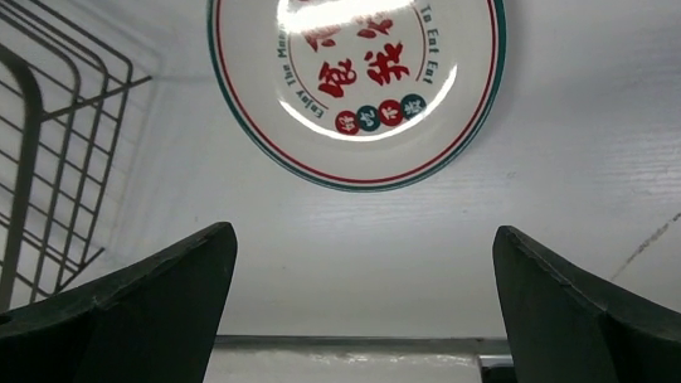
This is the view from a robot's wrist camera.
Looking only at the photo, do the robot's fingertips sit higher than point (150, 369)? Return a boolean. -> true
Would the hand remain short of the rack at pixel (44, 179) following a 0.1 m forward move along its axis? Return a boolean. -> true
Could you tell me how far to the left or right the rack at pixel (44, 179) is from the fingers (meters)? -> left by 0.267 m
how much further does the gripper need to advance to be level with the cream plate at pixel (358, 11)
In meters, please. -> approximately 0.174 m
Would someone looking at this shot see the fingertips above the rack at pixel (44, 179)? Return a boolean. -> false
